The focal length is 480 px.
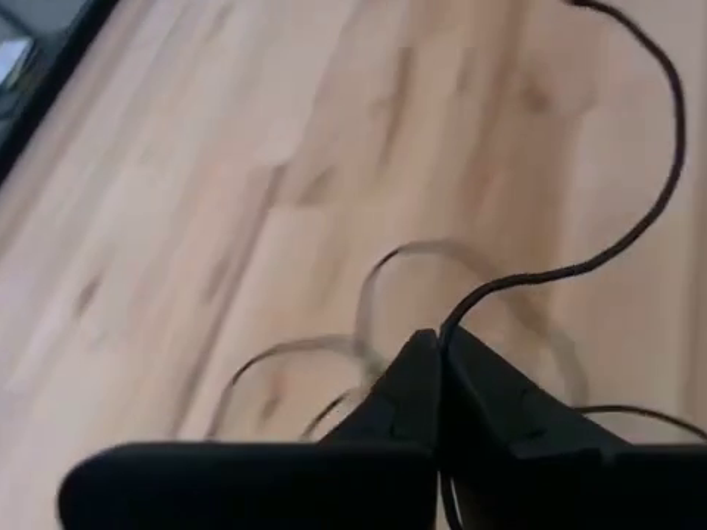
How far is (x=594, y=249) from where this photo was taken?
196mm

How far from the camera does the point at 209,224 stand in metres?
0.32

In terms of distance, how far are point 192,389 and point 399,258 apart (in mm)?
135

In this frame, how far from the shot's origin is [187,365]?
0.28 m

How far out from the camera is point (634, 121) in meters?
0.21

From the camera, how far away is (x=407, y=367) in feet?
0.27

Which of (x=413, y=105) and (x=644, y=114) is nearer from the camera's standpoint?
(x=644, y=114)

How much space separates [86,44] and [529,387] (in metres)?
0.63

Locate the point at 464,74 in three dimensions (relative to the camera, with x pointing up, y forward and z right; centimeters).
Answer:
(11.1, 27.3, 6.5)

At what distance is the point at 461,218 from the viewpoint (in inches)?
9.18

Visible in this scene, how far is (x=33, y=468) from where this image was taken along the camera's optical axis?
0.980 ft

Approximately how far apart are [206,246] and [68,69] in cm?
36.7

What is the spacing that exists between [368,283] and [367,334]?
0.090ft

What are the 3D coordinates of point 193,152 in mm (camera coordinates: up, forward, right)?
(84, 364, -118)

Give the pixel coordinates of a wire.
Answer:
(669, 193)

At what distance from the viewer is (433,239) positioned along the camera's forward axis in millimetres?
236

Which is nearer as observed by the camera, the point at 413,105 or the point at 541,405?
the point at 541,405

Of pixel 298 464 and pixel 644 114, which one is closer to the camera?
pixel 298 464
